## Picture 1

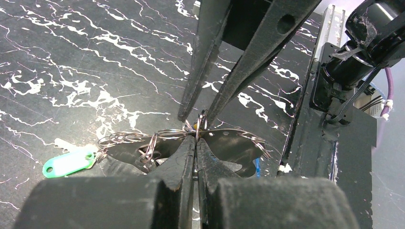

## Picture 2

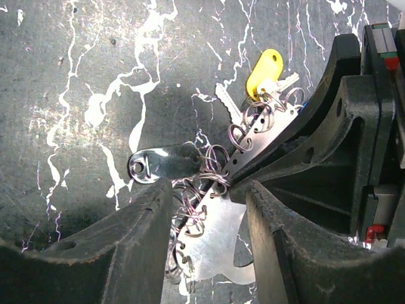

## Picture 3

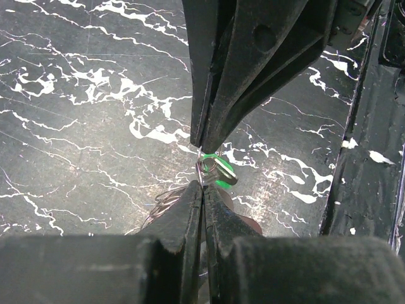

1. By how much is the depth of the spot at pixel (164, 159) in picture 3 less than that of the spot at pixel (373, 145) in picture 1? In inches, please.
1.7 inches
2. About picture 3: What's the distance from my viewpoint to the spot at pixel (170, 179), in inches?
10.5 inches
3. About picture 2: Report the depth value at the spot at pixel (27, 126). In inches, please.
7.0 inches
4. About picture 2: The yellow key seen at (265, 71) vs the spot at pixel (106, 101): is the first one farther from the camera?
yep
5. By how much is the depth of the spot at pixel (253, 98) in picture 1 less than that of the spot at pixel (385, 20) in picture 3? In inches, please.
2.0 inches
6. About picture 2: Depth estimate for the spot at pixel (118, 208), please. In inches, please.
7.8 inches
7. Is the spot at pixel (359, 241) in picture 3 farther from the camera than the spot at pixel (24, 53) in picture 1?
nope
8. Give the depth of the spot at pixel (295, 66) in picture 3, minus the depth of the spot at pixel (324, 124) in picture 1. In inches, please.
-7.4 inches
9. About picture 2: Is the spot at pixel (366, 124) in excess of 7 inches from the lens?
nope
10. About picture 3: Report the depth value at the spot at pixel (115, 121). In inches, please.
11.2 inches
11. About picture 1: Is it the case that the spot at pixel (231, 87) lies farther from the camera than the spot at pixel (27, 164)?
nope
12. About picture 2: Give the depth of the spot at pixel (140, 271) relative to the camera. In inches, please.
3.4 inches
